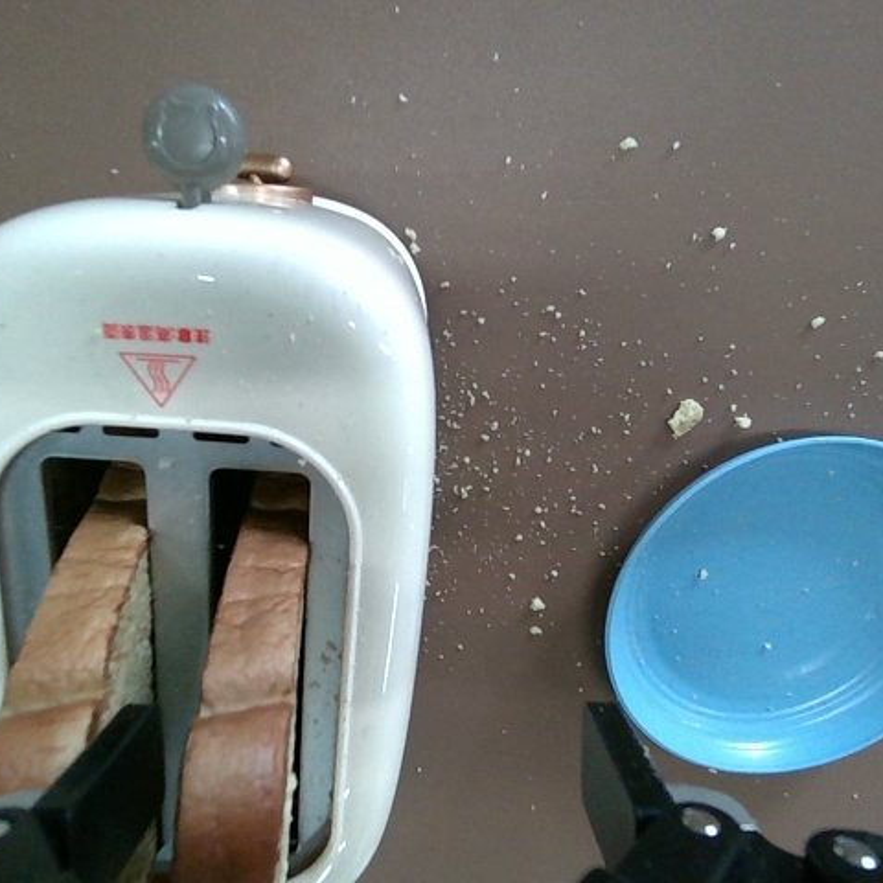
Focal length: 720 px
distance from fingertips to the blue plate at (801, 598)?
12.0 inches.

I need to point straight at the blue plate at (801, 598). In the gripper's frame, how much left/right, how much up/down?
Right: 8.4 inches; down: 1.4 inches.

